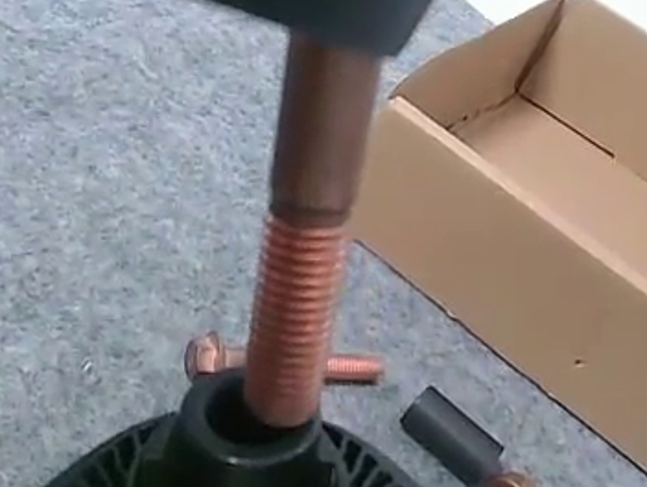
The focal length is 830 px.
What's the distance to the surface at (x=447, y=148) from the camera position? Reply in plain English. Relative to the camera, the surface at (x=447, y=148) sits at a depth of 31.1 cm.
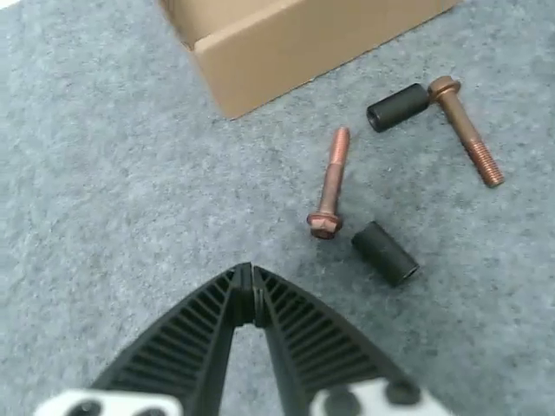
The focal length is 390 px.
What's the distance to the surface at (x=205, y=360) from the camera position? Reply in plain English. Relative to the camera, the surface at (x=205, y=360) sits at a depth of 9.0 cm.
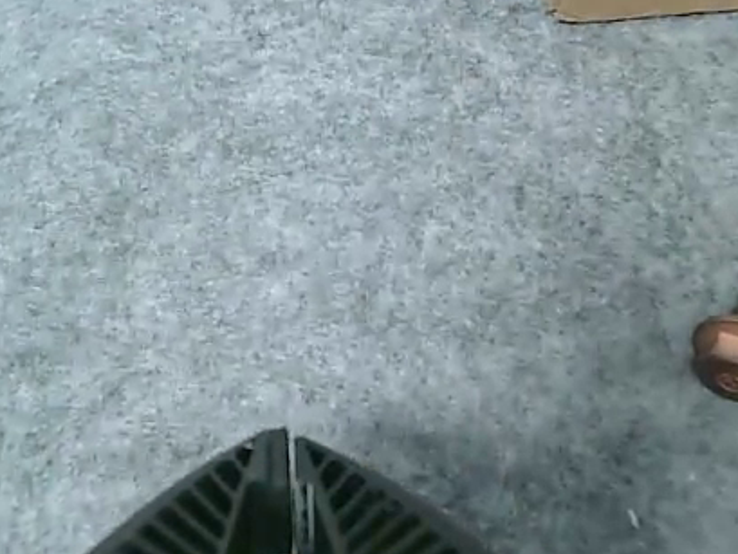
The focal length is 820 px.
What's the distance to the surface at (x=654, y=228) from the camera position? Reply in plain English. Relative to the camera, the surface at (x=654, y=228) sits at a depth of 14.5 cm.
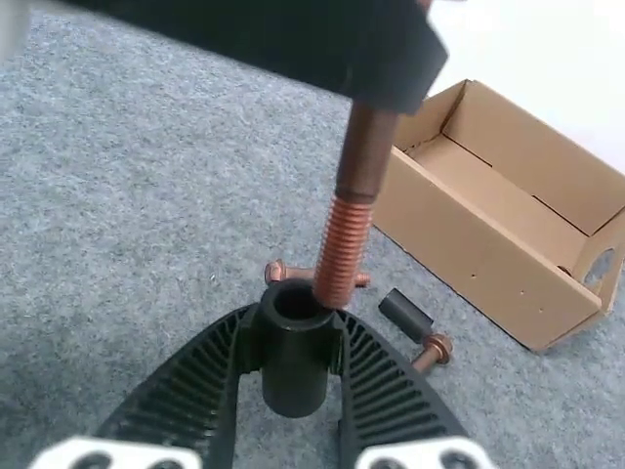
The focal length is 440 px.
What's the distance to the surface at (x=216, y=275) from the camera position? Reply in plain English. Relative to the camera, the surface at (x=216, y=275) sits at a depth of 28.3 cm.
